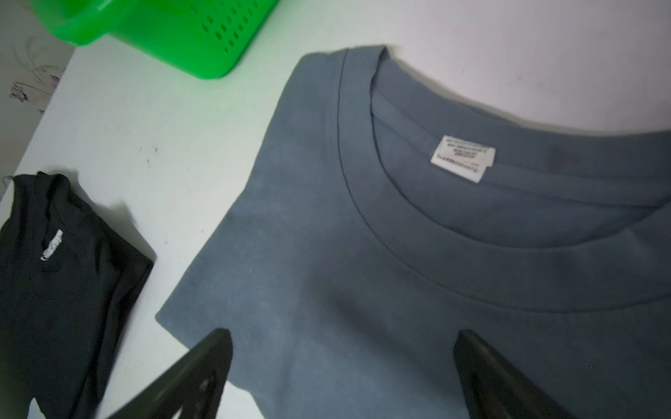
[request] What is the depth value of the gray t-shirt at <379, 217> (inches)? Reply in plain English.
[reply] It's roughly 6 inches from the lens.
